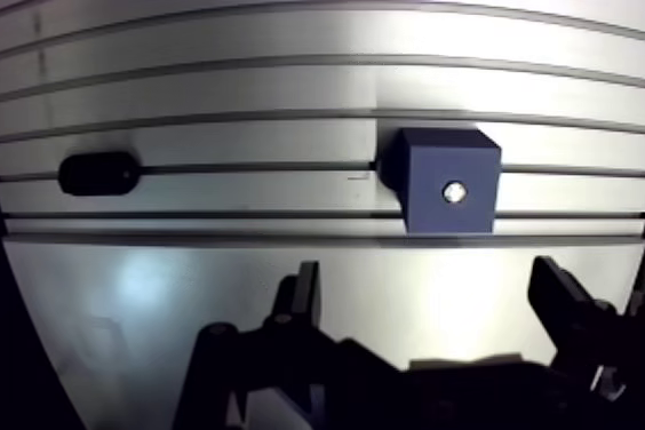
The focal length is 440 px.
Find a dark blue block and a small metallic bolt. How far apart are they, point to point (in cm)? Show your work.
Dark blue block: pixel (439, 157), depth ≈ 32.4 cm
Small metallic bolt: pixel (455, 191), depth ≈ 33.3 cm
Offset in the image plane ≈ 2.9 cm
Depth offset = 33.3 - 32.4 = 0.9 cm
Distance = √(offset in the image plane² + depth offset²) = √(2.9² + 0.9²) = 3.0 cm
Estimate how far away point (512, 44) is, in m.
0.348
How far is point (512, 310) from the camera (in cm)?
45.5
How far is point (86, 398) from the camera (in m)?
0.539
